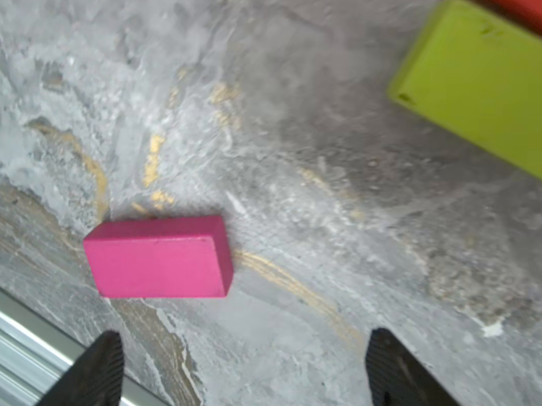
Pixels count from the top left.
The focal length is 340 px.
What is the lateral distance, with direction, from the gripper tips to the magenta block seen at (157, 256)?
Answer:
3.8 cm to the left
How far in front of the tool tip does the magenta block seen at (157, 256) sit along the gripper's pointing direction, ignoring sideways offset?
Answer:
4.4 cm
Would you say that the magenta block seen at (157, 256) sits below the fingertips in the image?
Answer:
no
